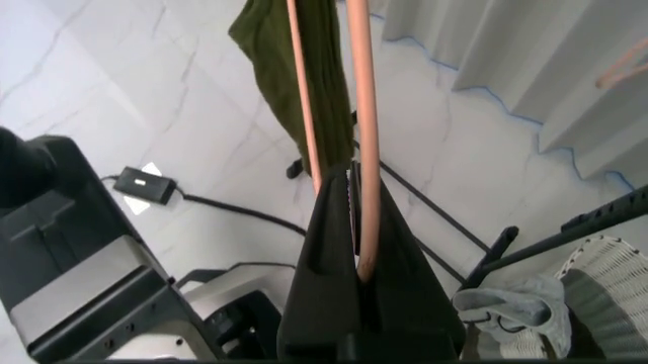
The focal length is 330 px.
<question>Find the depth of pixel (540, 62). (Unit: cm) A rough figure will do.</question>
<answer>~110 cm.</answer>
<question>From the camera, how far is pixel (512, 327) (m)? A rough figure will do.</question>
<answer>~0.62 m.</answer>
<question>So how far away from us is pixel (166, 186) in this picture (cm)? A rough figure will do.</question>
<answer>~122 cm.</answer>
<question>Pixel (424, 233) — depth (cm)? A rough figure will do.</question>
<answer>~115 cm.</answer>
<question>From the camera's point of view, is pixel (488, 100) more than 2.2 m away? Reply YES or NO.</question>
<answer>NO.</answer>
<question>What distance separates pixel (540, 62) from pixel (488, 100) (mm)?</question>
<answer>~291 mm.</answer>
